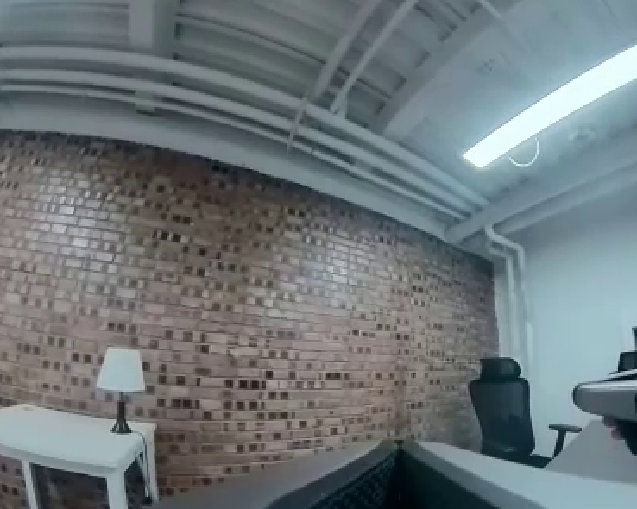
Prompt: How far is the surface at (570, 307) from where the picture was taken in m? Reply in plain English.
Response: From where the picture was taken, the surface at (570, 307) is about 1.6 m away.

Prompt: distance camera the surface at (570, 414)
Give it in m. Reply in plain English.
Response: The surface at (570, 414) appears at a camera distance of 1.2 m.

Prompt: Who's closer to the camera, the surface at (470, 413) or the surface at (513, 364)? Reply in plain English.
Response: Between the surface at (470, 413) and the surface at (513, 364), the lens is nearest to the surface at (513, 364).

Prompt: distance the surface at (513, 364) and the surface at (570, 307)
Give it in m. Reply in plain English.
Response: The segment joining the surface at (513, 364) and the surface at (570, 307) has a length of 0.9 m.

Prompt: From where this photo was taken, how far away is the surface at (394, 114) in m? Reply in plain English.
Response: The distance from the camera to the surface at (394, 114) is 1.7 m.

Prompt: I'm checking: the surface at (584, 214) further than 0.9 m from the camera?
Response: Yes

